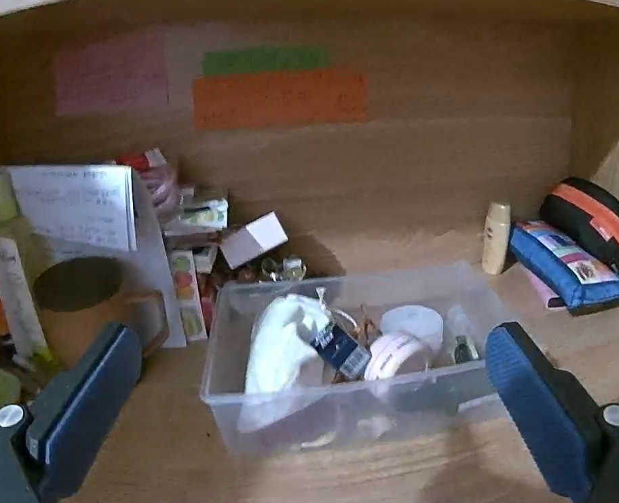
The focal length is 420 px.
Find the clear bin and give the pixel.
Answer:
(349,401)

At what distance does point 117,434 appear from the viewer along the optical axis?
31.4 centimetres

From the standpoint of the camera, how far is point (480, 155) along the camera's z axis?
0.515 meters

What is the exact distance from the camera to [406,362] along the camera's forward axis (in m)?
0.316

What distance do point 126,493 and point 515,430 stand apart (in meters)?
0.314

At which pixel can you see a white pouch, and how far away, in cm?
(277, 347), 28.9 cm

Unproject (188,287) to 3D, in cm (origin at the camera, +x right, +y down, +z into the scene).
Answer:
(-12.4, 3.8, 41.5)

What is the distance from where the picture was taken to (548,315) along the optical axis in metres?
0.439

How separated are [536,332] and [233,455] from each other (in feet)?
1.117

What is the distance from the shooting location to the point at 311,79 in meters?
0.452

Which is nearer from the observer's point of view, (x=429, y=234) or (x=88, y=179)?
(x=88, y=179)

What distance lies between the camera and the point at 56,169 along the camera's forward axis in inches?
11.98

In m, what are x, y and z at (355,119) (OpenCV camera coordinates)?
(0.055, -0.156, 0.478)

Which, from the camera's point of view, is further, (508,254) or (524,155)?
(508,254)

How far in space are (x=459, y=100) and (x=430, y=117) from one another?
0.046 m

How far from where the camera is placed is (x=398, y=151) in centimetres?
50.1

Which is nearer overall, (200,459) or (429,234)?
(200,459)

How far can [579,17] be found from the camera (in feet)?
1.154

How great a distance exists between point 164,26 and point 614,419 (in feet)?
1.645
